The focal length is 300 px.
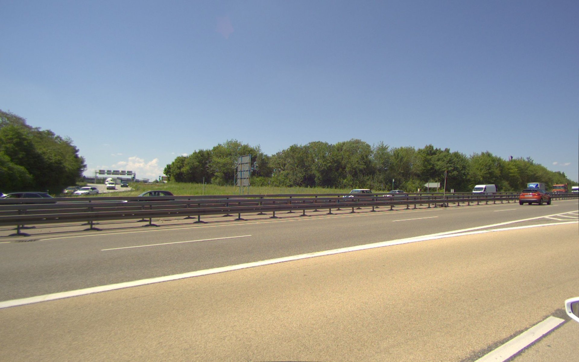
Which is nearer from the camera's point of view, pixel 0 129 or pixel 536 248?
pixel 536 248

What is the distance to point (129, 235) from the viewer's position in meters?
8.95

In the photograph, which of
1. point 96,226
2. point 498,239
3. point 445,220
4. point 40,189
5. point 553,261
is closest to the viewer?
point 553,261

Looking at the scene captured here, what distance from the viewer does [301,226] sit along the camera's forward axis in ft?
35.1

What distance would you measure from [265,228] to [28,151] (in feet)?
208

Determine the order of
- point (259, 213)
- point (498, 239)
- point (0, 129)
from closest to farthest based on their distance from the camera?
point (498, 239)
point (259, 213)
point (0, 129)

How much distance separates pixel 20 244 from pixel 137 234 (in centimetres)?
271

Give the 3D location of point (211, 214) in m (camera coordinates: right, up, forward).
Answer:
(-3.98, -1.50, 14.77)

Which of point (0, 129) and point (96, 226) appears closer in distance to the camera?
point (96, 226)

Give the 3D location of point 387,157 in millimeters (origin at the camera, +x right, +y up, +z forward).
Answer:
(25249, 6704, 78751)

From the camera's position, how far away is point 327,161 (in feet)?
255

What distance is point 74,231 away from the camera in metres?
10.0

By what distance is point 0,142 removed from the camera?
50.1 meters

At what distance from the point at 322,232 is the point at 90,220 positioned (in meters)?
9.52

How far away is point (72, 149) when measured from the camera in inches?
2850

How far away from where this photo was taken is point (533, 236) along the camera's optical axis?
7924 millimetres

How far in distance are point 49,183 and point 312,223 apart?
2882 inches

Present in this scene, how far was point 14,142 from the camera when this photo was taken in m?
52.6

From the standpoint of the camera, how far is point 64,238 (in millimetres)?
8749

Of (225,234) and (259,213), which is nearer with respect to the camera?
(225,234)

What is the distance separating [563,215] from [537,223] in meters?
4.04

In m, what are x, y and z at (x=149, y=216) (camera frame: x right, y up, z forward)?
(-5.85, -1.31, 12.21)

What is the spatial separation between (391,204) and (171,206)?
15.9 meters
